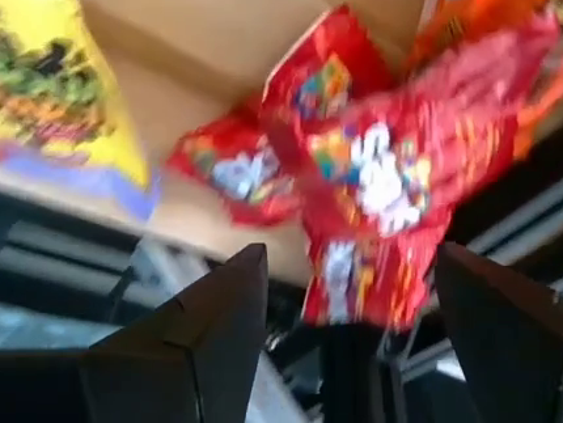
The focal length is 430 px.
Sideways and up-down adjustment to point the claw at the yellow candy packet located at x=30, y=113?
Move 9.4 cm to the left and 3.3 cm up.
